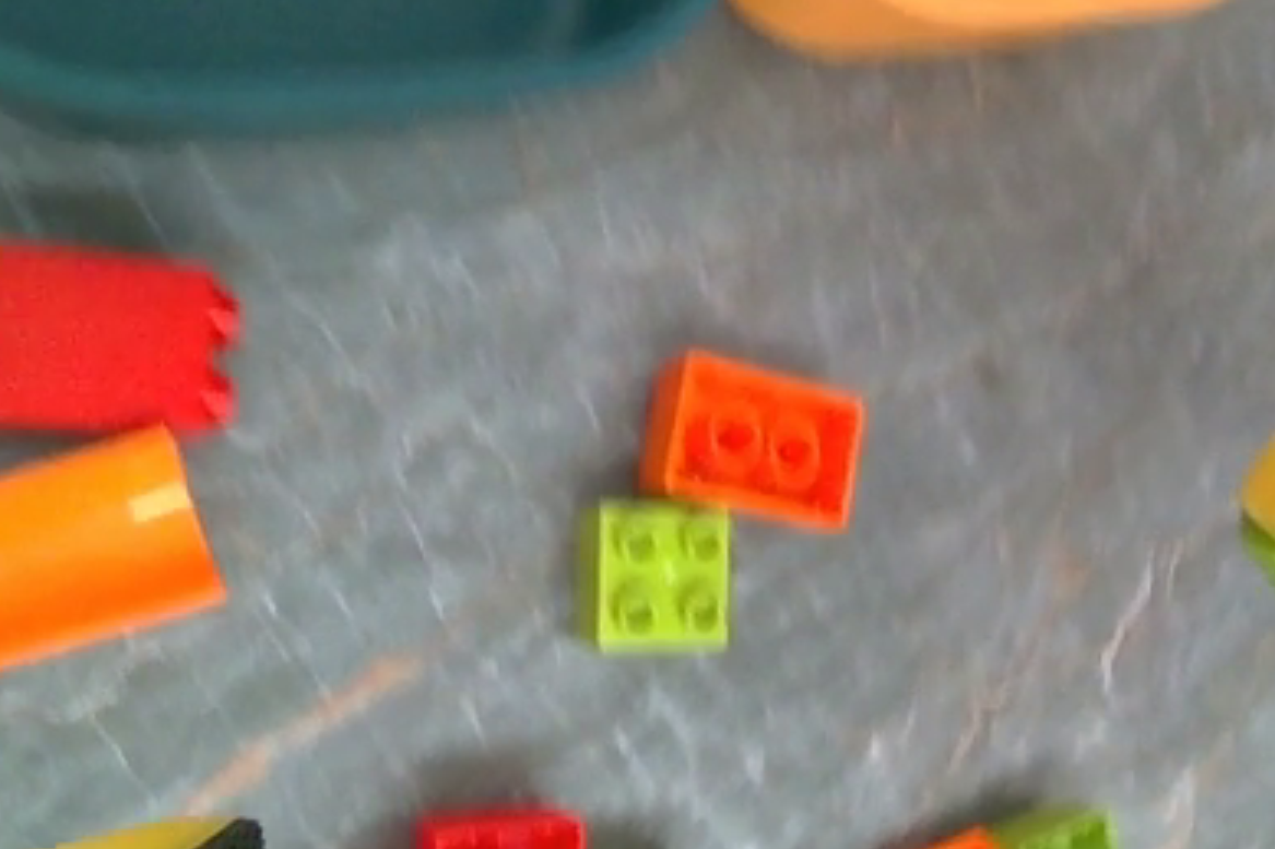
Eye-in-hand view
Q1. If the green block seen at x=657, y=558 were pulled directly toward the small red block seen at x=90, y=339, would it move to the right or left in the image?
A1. left

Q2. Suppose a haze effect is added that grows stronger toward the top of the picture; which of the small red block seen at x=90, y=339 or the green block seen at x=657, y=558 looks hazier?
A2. the small red block

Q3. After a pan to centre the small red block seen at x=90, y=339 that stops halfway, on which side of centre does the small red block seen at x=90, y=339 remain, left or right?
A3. left

